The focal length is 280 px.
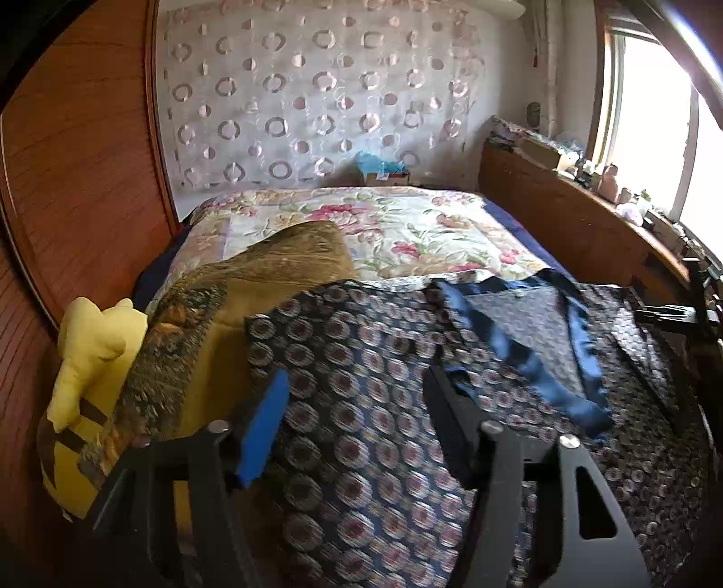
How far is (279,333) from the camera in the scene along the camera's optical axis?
0.520 ft

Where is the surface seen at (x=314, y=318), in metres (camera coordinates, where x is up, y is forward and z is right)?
(-0.008, 0.169, -0.024)

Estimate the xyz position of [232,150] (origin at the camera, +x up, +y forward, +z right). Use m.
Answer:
(0.983, 1.476, -0.780)

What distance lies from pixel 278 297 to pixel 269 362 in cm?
6.0

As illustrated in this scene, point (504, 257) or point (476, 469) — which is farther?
point (504, 257)

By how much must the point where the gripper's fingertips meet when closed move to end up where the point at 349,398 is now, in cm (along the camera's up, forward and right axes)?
(-1.2, 0.5, -0.2)

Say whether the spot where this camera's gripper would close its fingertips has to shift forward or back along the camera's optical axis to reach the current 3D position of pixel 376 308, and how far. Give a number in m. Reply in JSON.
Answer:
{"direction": "forward", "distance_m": 0.066}

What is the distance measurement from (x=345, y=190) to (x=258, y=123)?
0.837 meters

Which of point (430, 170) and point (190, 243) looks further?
point (430, 170)

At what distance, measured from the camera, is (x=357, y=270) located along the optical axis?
0.745m

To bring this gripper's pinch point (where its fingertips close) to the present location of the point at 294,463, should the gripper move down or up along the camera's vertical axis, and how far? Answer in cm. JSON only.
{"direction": "down", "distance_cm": 3.5}

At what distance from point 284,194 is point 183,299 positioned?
1.098 metres

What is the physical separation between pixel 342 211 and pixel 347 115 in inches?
37.27

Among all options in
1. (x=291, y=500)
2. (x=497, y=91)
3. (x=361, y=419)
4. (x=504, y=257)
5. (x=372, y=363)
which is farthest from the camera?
(x=497, y=91)

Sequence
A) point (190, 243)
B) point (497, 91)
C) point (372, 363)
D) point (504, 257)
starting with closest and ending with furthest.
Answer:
point (372, 363) → point (190, 243) → point (504, 257) → point (497, 91)

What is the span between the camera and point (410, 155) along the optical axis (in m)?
1.716

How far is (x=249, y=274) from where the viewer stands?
204 mm

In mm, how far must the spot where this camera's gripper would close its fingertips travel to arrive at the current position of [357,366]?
21

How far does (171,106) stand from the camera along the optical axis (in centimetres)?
114.2

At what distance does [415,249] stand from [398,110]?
4.227 ft

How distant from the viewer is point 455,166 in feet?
5.900

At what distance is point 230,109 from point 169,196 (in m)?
0.925

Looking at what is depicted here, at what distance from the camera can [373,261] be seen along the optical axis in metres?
0.784

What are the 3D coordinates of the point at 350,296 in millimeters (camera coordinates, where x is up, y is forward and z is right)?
(5, 190, -2)

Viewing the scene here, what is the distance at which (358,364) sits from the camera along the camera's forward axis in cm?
15.3

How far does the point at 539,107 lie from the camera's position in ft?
4.382

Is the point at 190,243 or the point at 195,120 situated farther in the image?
the point at 195,120
